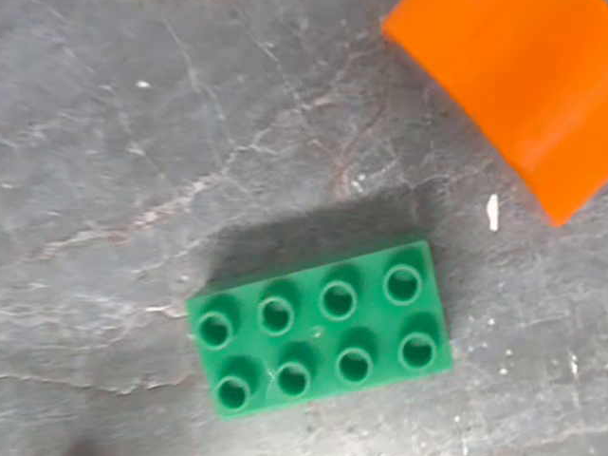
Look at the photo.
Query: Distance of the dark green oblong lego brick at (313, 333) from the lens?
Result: About 16.2 centimetres from the camera.
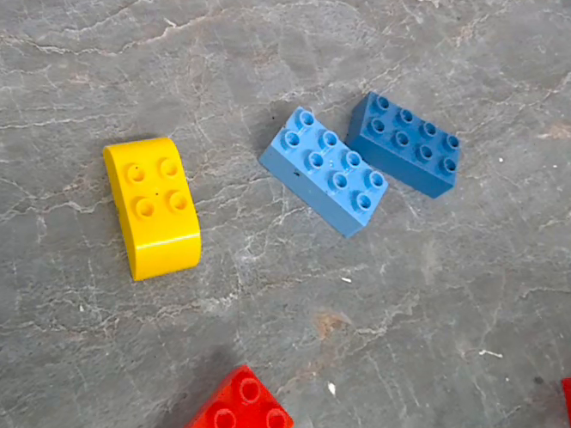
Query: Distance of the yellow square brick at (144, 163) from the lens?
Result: About 26.9 centimetres from the camera.
